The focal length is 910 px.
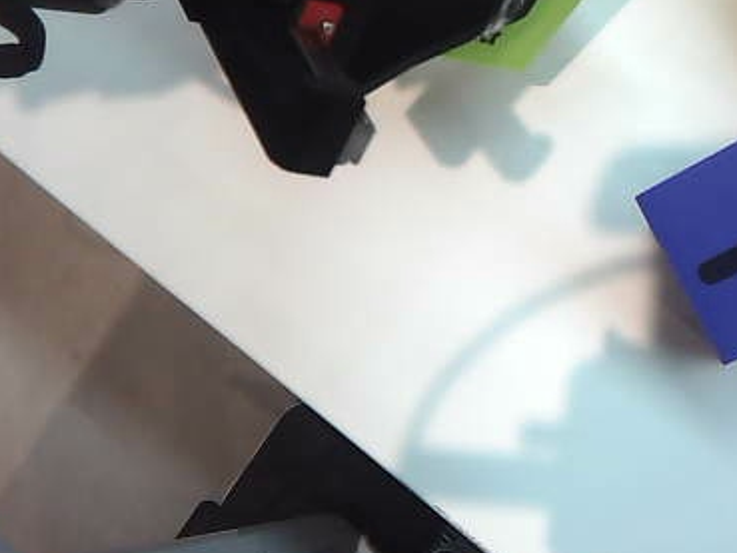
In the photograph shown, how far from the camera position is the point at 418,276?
31.2cm

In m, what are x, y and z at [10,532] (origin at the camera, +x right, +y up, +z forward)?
(-0.499, -0.360, 1.361)

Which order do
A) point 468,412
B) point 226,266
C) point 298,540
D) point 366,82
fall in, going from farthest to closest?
point 298,540 → point 226,266 → point 468,412 → point 366,82

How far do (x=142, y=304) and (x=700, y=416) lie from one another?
1.106m

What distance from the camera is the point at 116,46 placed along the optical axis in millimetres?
370

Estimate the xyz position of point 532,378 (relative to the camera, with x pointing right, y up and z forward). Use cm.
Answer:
(5.3, -3.3, 29.4)

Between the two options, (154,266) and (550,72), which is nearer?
(550,72)

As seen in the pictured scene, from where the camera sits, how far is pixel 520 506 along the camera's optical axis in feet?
0.959

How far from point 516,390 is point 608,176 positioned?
0.076 meters

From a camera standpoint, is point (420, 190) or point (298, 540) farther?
point (298, 540)

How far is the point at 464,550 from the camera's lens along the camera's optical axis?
92.0cm

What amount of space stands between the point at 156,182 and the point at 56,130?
52 mm

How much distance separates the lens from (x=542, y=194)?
0.297 metres

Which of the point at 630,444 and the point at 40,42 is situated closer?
the point at 40,42

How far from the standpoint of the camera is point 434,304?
0.309 metres

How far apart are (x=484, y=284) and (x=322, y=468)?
74.5 cm

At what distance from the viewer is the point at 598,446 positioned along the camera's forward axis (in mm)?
284

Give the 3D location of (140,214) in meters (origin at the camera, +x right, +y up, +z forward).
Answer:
(-0.086, 0.024, 0.360)

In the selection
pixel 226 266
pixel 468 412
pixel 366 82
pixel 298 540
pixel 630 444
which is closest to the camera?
pixel 366 82

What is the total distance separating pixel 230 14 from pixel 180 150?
0.202 metres

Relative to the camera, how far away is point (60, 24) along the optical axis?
0.381 meters

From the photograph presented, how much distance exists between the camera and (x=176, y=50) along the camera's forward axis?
359mm

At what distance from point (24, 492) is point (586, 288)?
1.236 m
